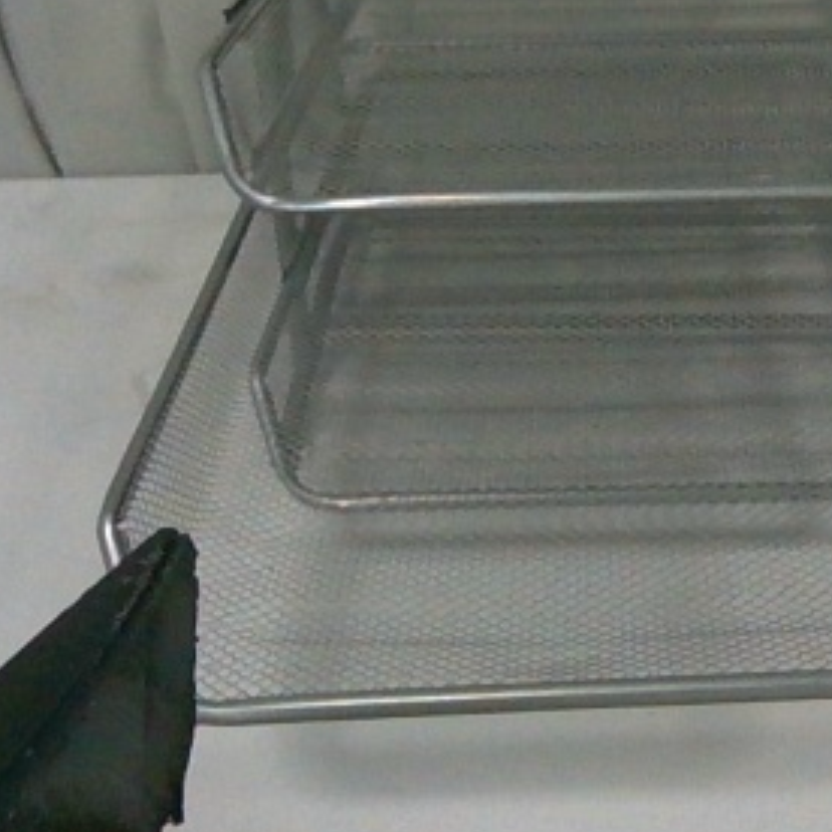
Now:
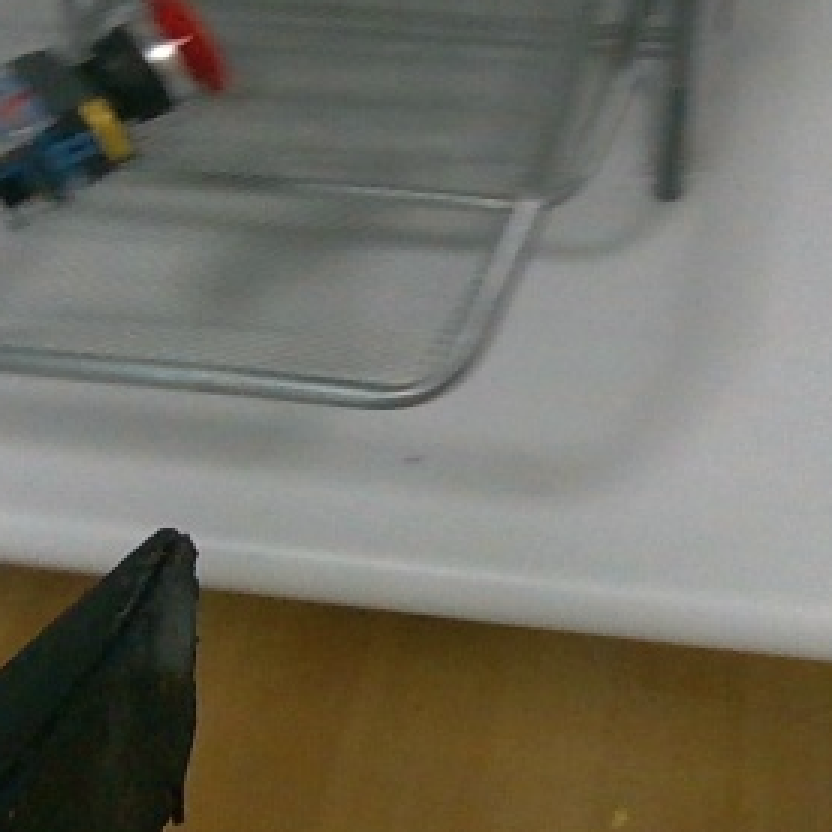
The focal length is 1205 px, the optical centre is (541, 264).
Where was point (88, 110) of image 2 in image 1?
moved
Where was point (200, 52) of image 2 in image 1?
moved
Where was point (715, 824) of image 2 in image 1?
out of view
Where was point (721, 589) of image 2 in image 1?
out of view
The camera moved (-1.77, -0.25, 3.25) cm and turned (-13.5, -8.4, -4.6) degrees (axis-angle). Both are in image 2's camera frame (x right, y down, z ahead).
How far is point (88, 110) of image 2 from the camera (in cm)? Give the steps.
In image 1: it moved, so can't triangulate
Estimated depth ≈ 36.1 cm
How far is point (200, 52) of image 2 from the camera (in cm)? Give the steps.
In image 1: it moved, so can't triangulate
Estimated depth ≈ 38.4 cm
